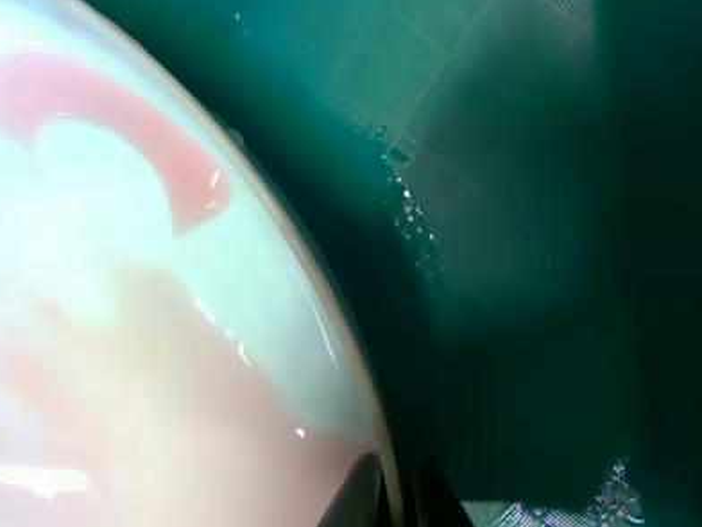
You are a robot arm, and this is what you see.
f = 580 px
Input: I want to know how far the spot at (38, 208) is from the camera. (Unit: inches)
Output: 4.3 inches
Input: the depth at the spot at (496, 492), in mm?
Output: 94 millimeters
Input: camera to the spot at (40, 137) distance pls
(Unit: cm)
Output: 10.3 centimeters
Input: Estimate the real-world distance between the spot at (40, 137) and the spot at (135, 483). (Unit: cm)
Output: 6.8 centimeters
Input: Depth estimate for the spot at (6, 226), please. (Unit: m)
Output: 0.112 meters
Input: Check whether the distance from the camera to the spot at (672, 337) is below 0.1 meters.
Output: yes
